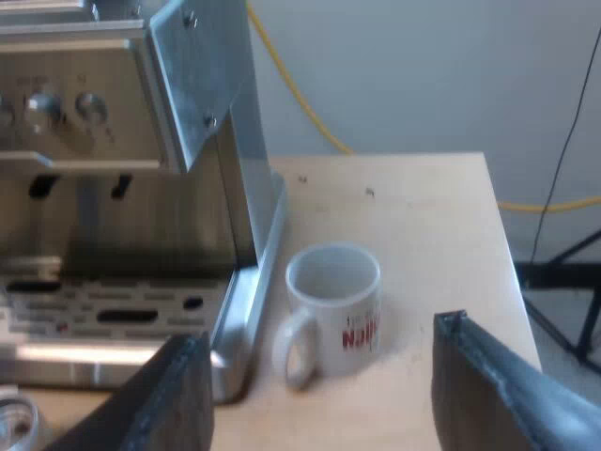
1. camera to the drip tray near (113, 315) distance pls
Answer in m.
0.53
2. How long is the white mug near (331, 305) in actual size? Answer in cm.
12
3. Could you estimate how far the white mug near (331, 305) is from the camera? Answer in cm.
46
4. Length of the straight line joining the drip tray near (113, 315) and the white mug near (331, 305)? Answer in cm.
21
